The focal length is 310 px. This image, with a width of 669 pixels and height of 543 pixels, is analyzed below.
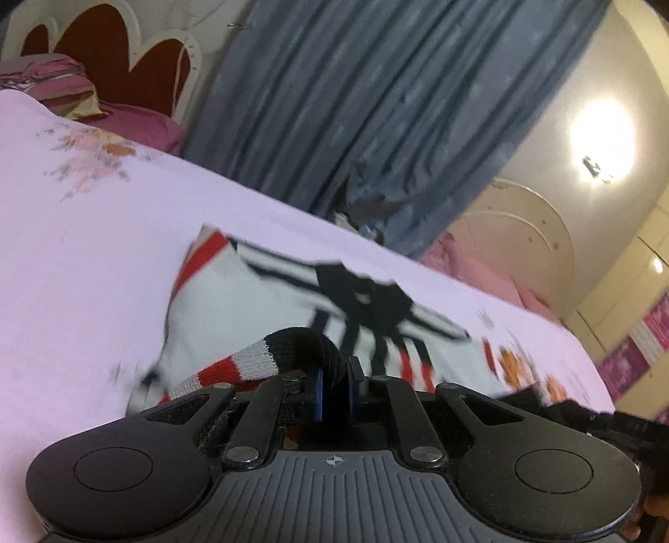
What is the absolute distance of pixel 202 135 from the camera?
127.7 cm

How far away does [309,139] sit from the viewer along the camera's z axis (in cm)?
135.9

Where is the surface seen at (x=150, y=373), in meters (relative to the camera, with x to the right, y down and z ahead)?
(-0.136, 0.062, 0.199)

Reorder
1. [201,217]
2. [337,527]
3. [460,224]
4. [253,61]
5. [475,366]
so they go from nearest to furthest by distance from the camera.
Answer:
1. [337,527]
2. [201,217]
3. [475,366]
4. [253,61]
5. [460,224]

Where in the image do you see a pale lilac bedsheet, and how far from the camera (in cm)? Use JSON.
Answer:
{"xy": [84, 259], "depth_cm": 22.5}

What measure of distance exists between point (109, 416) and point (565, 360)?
918 millimetres

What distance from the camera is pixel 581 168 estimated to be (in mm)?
1440

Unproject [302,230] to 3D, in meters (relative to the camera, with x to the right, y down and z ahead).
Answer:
(-0.048, -0.092, 0.479)

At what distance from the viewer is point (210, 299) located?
0.276 metres

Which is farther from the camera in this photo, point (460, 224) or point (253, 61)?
point (460, 224)

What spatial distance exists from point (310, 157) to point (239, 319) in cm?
130.6

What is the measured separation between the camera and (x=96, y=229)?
259 millimetres

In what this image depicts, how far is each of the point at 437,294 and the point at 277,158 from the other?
116.0 cm

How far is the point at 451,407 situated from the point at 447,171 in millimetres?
1537

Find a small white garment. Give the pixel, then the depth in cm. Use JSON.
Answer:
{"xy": [234, 309], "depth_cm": 28.7}

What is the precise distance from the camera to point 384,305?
42.7 centimetres

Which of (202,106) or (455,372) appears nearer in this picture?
(455,372)

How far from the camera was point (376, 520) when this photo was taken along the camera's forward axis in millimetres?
43

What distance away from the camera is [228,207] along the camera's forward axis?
41.9cm
